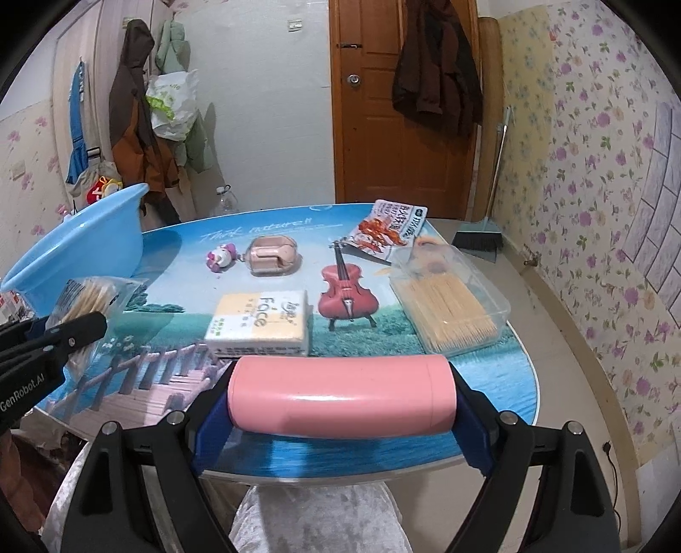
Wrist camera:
Please tell me the depth of the point at 288,77 as seen from the camera. Tell me briefly.
=> 1.053 m, roughly.
What's the as-the-crow-flies distance from the point at 199,316 to the point at 250,377? Tell me briefly.
=> Just about 0.125 m.
So how far is the point at 535,259 from the point at 305,179? Tell me briefly.
=> My estimate is 1.357 m.
What's the camera's distance to the point at 305,179? Tell me briefly.
=> That's 1.475 m.
Checking: how far is the point at 257,194 from the point at 211,95? Tell me briefly.
=> I get 0.735 m.
